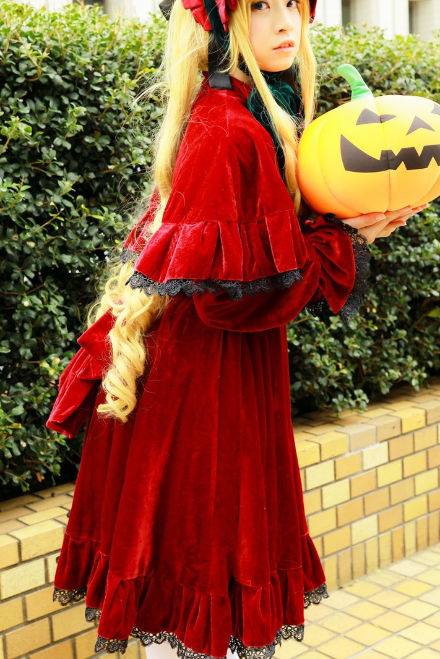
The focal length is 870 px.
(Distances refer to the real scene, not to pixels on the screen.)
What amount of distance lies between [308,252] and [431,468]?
228cm

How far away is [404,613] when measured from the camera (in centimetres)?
335

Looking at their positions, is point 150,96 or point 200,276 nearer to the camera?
point 200,276

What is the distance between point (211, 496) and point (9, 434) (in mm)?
960

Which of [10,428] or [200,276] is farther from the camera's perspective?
[10,428]

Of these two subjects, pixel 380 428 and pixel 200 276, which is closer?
pixel 200 276

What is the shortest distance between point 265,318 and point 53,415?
25.8 inches

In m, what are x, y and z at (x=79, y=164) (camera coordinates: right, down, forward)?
(-0.48, -0.57, 2.99)

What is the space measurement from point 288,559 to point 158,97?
157cm

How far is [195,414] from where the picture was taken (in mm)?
2012

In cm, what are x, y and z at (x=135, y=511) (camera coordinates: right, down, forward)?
(-20, 43, 205)

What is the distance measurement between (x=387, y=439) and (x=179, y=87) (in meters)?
2.14

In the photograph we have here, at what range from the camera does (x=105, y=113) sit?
2.93m

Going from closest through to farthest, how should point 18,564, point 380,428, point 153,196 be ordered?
point 153,196, point 18,564, point 380,428

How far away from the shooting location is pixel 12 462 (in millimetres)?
2872

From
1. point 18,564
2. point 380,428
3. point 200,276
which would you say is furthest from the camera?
point 380,428

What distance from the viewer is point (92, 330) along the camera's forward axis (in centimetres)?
223

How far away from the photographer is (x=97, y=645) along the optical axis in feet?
6.91

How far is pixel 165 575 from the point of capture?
2.08m

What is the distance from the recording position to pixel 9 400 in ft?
9.07

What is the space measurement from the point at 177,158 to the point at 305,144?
1.03 ft

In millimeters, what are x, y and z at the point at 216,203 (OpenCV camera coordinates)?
(-7, -269, 1857)

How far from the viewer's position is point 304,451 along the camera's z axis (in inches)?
133
